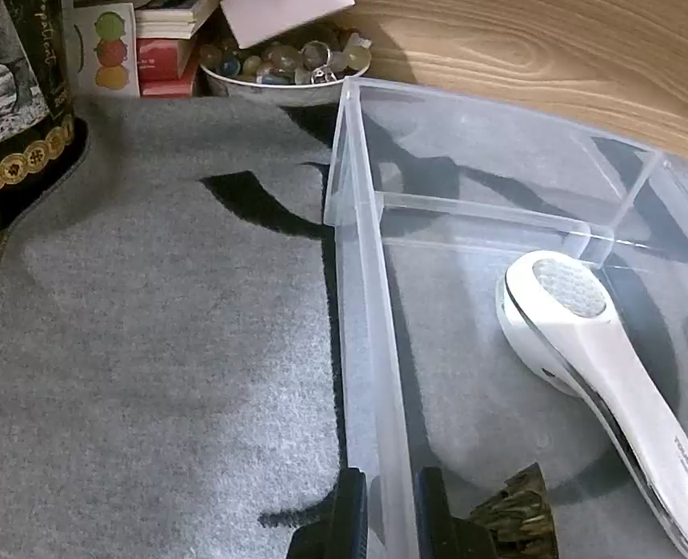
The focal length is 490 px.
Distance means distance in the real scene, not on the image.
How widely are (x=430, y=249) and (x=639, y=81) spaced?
0.320 metres

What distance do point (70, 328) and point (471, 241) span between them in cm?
19.4

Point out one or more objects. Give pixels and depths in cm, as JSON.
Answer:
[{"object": "mat", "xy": [136, 340], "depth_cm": 18.2}, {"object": "desk", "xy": [552, 28], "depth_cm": 34.3}, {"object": "small dark ridged cone", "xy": [516, 520], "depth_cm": 12.9}]

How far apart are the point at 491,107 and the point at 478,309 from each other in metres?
0.091

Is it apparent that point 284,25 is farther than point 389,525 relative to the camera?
Yes

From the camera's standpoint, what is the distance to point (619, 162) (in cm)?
21.3

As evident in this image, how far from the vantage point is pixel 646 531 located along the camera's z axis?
0.484 ft

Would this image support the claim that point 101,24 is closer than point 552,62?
Yes

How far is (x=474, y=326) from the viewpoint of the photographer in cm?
20.9

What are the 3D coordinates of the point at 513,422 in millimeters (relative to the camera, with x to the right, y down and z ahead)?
(66, 55, 177)

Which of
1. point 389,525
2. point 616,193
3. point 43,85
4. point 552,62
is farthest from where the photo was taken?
point 552,62

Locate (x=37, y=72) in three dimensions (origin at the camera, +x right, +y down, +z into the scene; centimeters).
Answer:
(-12.9, -9.2, 16.4)

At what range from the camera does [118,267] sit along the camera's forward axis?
0.203 meters

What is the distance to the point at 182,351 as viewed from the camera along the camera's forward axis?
0.595ft

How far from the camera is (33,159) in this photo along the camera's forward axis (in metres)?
0.184

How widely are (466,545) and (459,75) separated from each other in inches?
14.76

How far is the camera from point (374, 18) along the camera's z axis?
0.336 m

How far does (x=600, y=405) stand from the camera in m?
0.161
